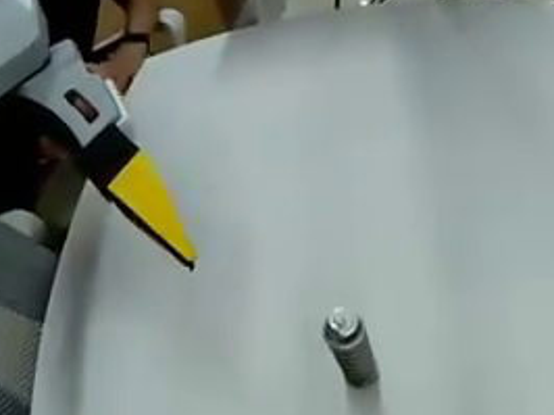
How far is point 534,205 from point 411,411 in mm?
143

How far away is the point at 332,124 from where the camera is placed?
12.52 inches

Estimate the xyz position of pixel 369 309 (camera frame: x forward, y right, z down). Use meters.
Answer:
(0.215, 0.046, 0.051)

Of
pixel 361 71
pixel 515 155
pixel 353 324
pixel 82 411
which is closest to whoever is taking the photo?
pixel 353 324

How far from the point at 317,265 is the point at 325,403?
7.8cm

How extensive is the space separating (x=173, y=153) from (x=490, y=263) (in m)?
0.252

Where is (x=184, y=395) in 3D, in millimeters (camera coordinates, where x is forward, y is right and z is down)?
(215, -53, 93)

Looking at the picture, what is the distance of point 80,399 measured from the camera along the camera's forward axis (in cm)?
23.4

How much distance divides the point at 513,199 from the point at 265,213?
0.498 ft

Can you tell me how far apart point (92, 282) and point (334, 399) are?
0.624 ft

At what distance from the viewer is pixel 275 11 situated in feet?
7.060

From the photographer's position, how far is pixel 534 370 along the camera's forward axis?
16.8 cm

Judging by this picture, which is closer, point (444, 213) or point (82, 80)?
point (82, 80)

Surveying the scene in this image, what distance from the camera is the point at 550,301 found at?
7.37 inches

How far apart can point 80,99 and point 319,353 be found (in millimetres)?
169

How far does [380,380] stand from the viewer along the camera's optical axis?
19.0 cm

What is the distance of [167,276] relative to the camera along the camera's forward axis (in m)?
0.269

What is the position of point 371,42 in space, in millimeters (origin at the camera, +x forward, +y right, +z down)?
(387, 78, -155)

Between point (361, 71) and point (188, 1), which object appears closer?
point (361, 71)

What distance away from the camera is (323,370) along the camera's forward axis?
0.661 ft

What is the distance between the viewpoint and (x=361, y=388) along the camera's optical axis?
7.47 inches

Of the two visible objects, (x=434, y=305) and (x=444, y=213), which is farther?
(x=444, y=213)

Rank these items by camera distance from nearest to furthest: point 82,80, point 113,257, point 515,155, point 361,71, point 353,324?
point 353,324, point 82,80, point 515,155, point 113,257, point 361,71
